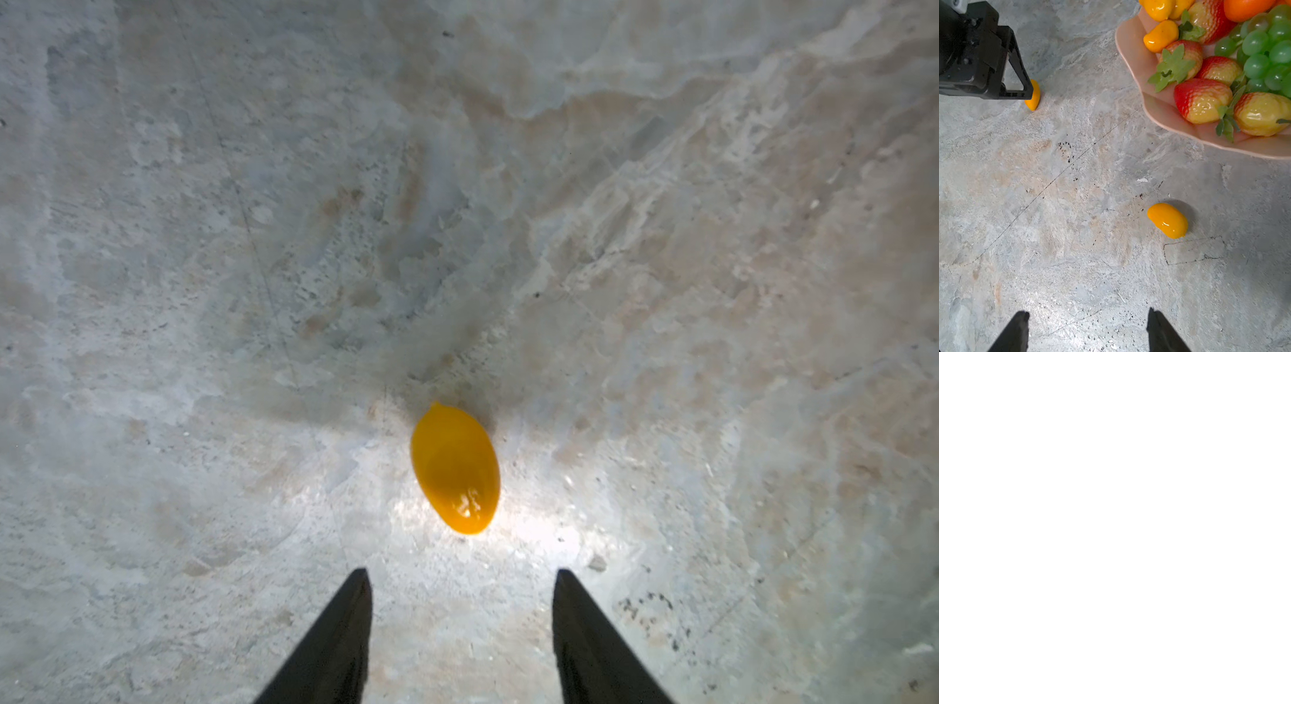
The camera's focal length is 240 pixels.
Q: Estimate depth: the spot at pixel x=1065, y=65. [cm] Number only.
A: 34.6
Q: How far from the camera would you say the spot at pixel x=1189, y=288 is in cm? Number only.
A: 23.2
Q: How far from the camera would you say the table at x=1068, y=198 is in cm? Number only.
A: 28.4
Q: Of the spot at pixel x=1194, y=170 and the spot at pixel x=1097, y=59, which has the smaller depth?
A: spot at pixel x=1194, y=170
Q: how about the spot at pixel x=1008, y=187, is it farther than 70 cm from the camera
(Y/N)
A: N
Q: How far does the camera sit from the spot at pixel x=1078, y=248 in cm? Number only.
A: 26.3
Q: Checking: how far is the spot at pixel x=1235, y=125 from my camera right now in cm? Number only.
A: 20.7
